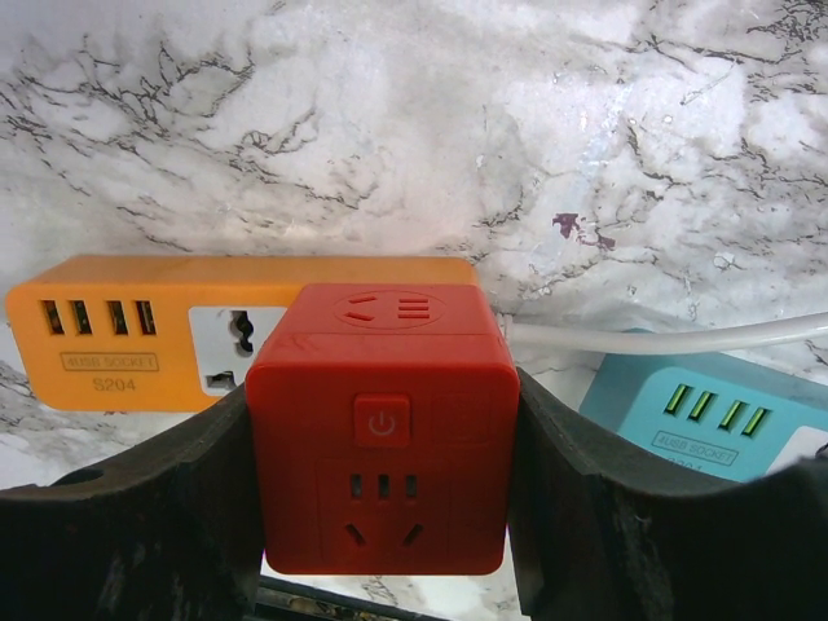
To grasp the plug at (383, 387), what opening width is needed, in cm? 5.7
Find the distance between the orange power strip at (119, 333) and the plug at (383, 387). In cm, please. 11.3
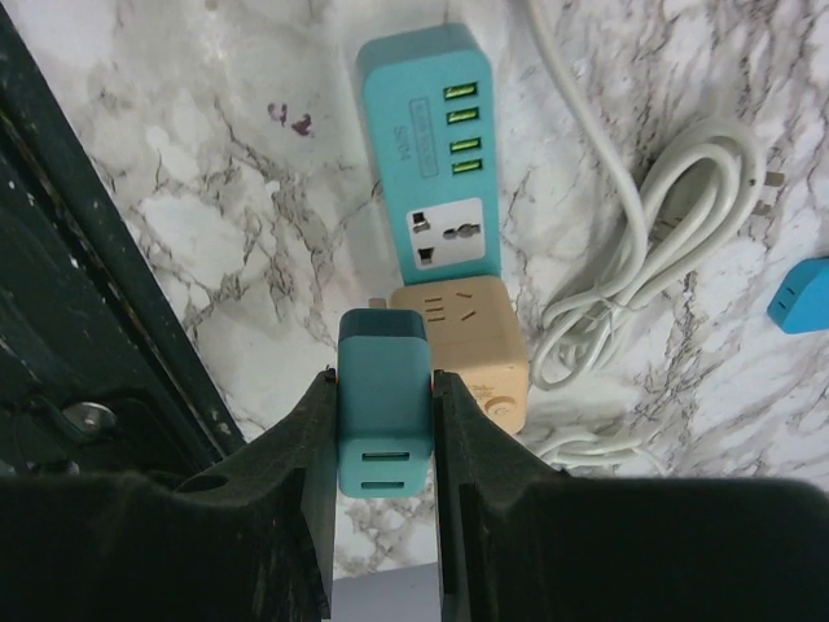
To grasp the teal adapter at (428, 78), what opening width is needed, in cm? 4.8
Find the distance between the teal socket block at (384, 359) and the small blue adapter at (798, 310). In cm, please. 32.1
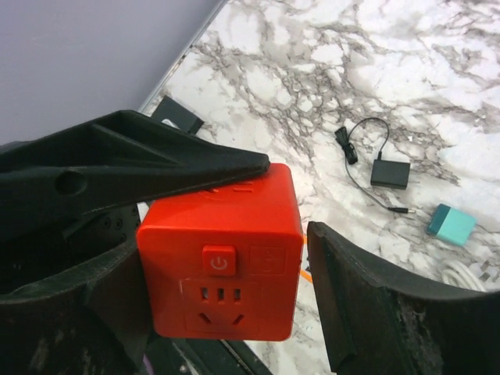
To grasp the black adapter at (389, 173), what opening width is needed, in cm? 4.7
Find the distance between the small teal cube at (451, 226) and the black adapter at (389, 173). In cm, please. 10.1
